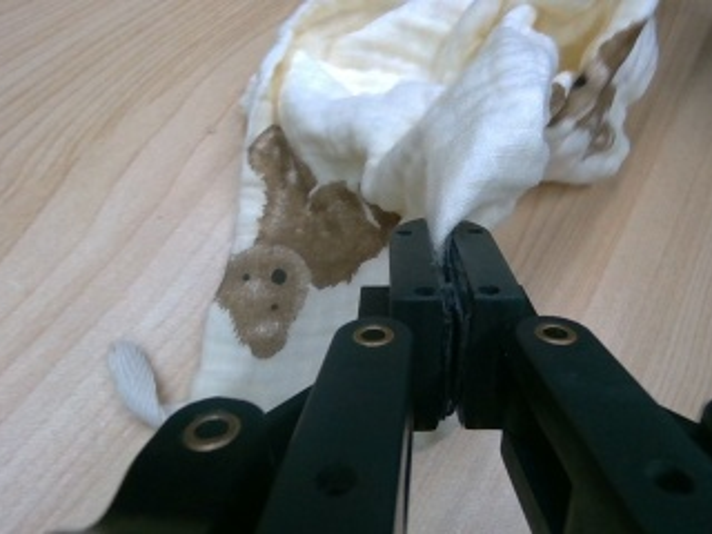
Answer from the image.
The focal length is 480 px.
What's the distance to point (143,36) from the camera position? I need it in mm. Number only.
205
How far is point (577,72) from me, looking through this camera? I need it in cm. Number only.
15
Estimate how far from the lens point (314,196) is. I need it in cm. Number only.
16
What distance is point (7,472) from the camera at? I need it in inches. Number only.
5
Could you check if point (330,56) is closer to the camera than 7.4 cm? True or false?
False
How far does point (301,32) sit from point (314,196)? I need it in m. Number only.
0.07
